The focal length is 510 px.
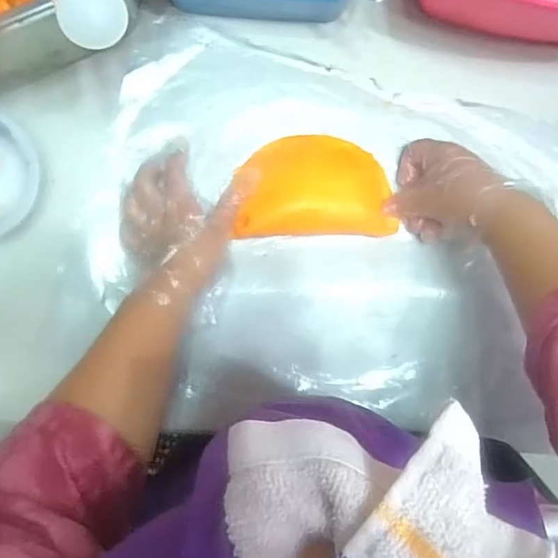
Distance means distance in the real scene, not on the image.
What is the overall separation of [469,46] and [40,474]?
1.709 feet

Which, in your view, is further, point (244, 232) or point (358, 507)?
point (244, 232)

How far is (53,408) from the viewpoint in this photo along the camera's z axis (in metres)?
0.33

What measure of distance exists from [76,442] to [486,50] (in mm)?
505

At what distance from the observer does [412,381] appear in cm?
49.4

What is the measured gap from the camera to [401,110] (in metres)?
0.50

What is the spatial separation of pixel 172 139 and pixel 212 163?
4.4 centimetres

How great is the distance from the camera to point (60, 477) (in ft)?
0.98

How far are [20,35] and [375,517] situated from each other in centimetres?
44.6

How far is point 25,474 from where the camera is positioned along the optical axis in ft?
0.97

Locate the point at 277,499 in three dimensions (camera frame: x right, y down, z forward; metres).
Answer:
(-0.001, 0.075, 0.176)

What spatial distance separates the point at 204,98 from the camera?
486mm

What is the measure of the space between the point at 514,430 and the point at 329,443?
357 mm

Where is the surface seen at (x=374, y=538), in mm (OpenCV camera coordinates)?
(31, 83, 164)

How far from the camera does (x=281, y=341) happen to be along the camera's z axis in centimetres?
49.4

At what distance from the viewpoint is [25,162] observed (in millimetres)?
477

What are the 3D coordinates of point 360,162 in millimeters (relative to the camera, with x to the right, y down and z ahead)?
(78, -112, 487)

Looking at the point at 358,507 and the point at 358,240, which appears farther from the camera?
the point at 358,240

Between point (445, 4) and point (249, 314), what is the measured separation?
1.123ft

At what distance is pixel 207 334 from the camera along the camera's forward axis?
487 mm
